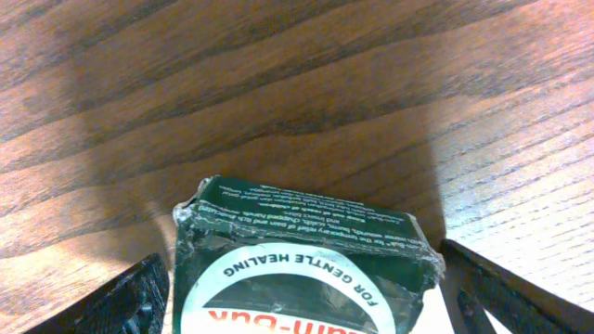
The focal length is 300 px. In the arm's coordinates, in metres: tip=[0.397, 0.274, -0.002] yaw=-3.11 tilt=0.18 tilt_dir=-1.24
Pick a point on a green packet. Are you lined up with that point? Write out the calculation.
Green packet: at (300, 263)
Spot straight below the gripper: (293, 276)
Offset right in the image: about 0.003 m
Offset up in the image: about 0.018 m
Image right, in the arm's axes = (cos(yaw), sin(yaw)) = (cos(-3.11), sin(-3.11)) = (-1.000, -0.032)
Image up, in the arm's axes = (-sin(yaw), cos(yaw)) = (0.032, -1.000)
Move = offset right * image right + offset up * image up = 0.003 * (-1.000, -0.032) + 0.018 * (0.032, -1.000) = (-0.002, -0.018) m
New position = tip + move = (0.397, 0.274) + (-0.002, -0.018) = (0.395, 0.256) m
Distance to move = sqrt((-0.002)^2 + (-0.018)^2) = 0.018 m
Lined up (within 0.02 m)? 0.018 < 0.02, so yes
